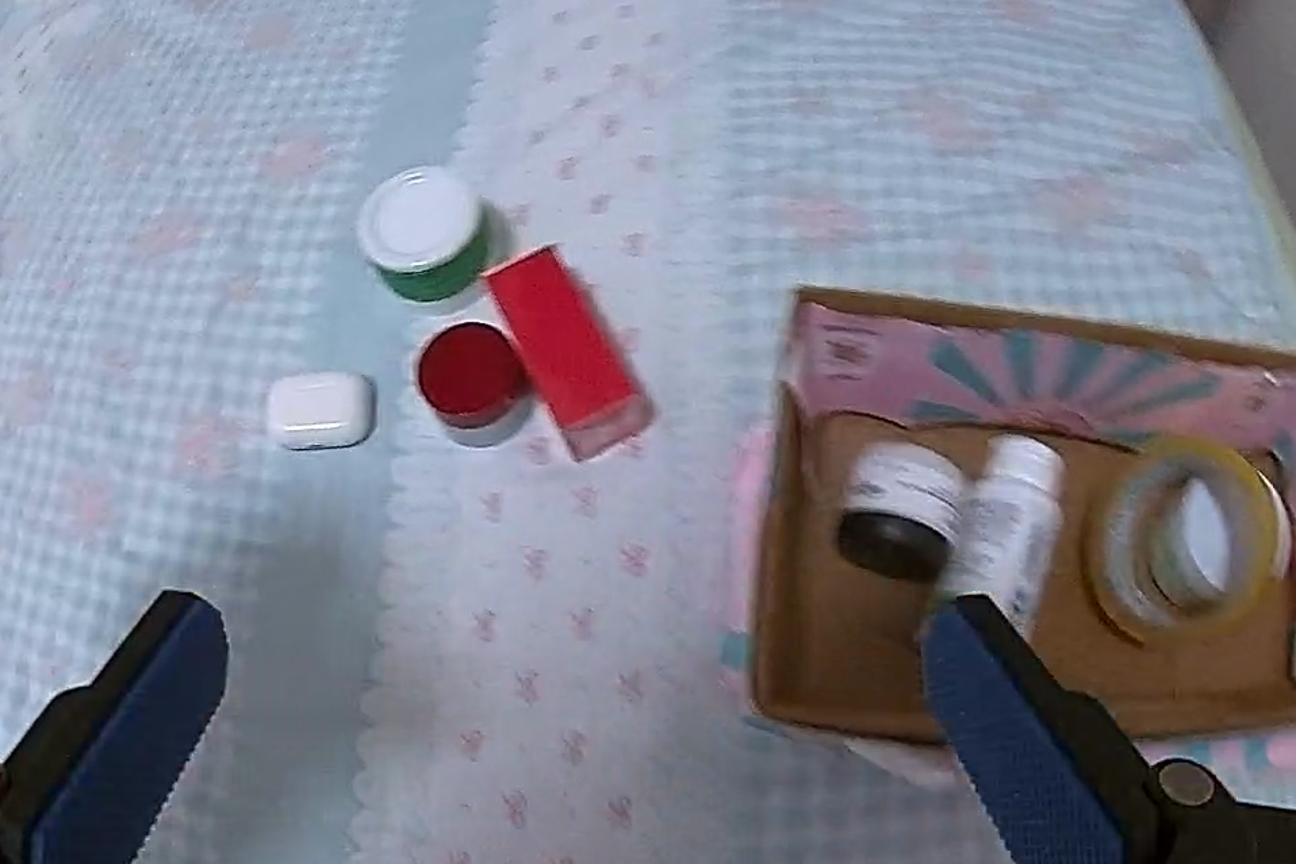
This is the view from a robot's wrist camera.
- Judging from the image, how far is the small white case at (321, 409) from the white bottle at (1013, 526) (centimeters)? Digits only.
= 35.5
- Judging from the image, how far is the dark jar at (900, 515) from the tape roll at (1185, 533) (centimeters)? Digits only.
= 14.9
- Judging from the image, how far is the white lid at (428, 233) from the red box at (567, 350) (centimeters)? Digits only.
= 10.2
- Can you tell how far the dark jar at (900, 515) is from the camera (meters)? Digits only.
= 0.330
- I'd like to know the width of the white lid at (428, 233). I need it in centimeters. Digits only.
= 6.7
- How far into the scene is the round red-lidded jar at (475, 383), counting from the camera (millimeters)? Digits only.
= 406
